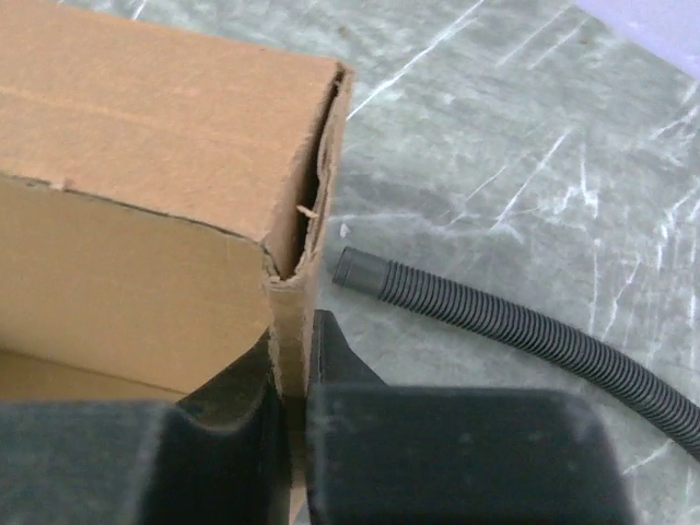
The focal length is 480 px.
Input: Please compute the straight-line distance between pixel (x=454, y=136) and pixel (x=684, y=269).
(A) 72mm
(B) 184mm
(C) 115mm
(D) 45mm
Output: B
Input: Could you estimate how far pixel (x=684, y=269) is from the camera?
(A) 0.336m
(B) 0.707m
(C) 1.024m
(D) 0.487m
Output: A
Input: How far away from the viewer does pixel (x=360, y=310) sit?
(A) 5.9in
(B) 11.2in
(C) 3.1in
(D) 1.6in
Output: B
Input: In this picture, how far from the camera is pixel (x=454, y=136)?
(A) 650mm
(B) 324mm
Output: B
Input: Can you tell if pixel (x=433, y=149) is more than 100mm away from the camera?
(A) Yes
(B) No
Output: A
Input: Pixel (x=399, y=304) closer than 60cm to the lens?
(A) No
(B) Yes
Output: B
